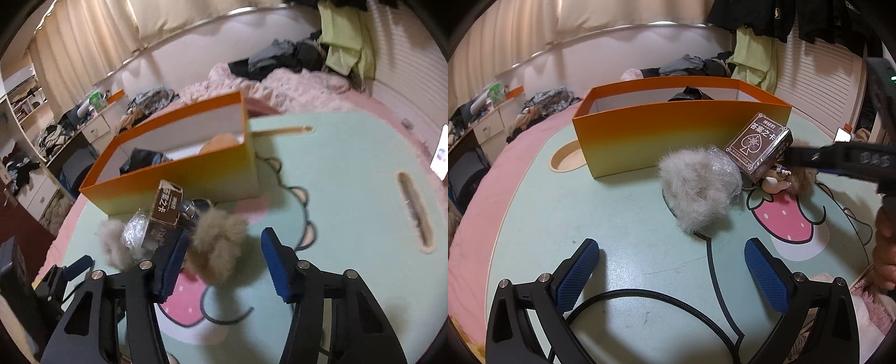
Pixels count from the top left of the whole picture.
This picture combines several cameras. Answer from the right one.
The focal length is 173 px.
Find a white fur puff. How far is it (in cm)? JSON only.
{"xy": [694, 182], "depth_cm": 11.0}
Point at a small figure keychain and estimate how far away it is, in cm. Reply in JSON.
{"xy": [778, 180], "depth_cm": 13.1}
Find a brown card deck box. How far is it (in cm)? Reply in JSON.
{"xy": [759, 143], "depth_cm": 13.2}
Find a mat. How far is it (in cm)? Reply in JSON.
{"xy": [621, 224], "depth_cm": 12.6}
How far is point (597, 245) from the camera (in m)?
0.11
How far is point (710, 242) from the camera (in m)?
0.12
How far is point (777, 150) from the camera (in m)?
0.12
